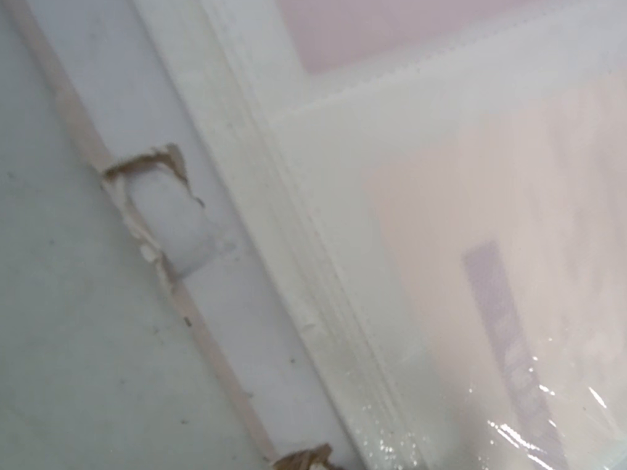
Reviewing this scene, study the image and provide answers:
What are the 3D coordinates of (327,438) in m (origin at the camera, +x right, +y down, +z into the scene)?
(0.003, 0.043, 0.093)

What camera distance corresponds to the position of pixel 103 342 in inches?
3.52

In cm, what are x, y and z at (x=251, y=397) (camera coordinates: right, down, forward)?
(-1.2, 3.3, 9.2)

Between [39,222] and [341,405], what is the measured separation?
6.4 centimetres

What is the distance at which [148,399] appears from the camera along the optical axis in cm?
9.0

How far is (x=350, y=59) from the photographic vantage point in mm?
85

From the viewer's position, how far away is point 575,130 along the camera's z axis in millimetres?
90

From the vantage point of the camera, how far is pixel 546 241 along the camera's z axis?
0.090 metres

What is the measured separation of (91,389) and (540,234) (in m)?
0.099

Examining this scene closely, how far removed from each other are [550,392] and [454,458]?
31 millimetres

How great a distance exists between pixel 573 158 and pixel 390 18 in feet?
0.168

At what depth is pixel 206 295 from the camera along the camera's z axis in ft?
0.294

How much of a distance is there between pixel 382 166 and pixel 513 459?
0.082 metres

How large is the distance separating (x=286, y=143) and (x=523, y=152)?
5.2 cm

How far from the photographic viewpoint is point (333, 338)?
91mm

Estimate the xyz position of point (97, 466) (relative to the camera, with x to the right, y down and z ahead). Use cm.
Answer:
(-4.0, 4.2, 8.9)

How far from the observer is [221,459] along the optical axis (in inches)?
3.64

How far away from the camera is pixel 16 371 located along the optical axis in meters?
0.087
